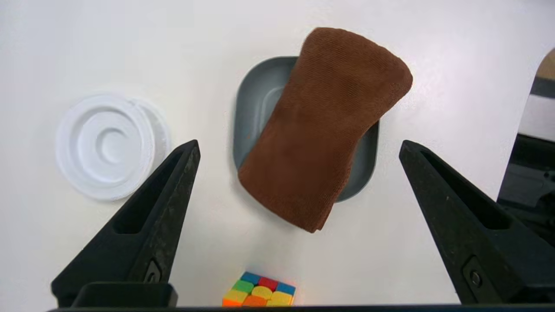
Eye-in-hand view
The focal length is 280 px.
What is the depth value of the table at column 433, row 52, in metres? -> It's 0.268 m away.
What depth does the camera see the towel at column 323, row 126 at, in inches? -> Around 9.1 in.
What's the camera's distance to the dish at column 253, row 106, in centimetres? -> Maybe 28.2 cm.
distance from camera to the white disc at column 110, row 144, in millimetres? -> It's about 287 mm away.
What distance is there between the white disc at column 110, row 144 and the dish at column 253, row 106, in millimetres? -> Around 154 mm, point to point.
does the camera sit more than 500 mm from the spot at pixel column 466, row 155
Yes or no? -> No.
